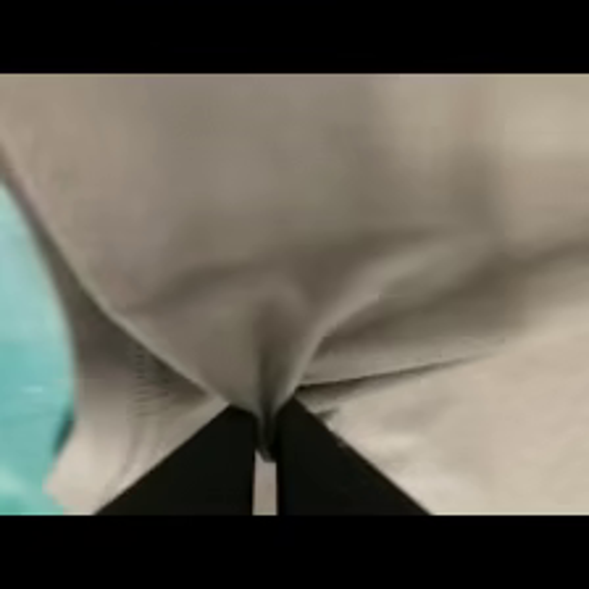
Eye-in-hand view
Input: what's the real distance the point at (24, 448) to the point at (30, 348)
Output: 0.039 metres
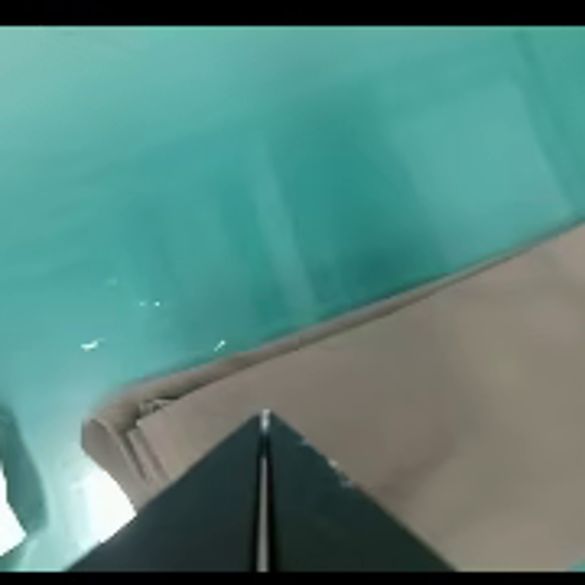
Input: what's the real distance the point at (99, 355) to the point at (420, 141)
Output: 0.237 metres
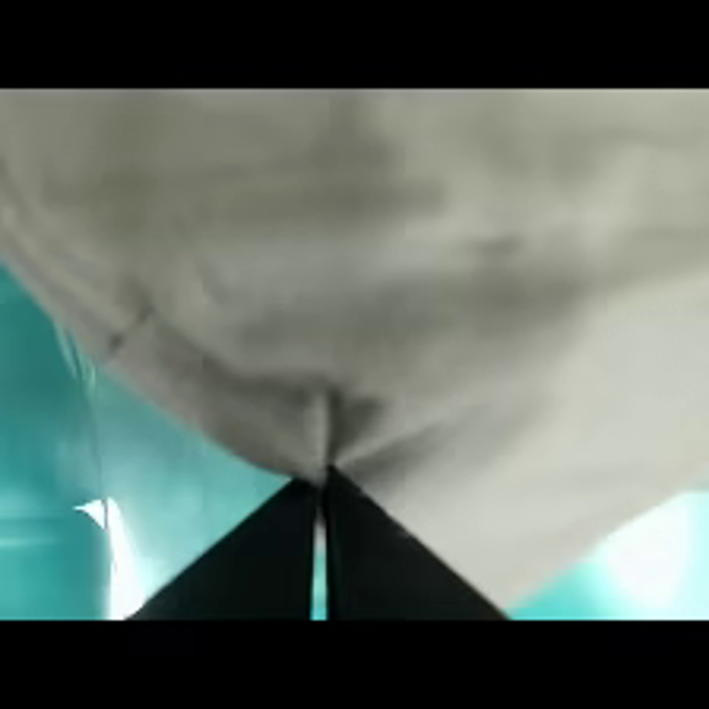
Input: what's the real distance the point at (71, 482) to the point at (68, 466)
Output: 0.005 metres
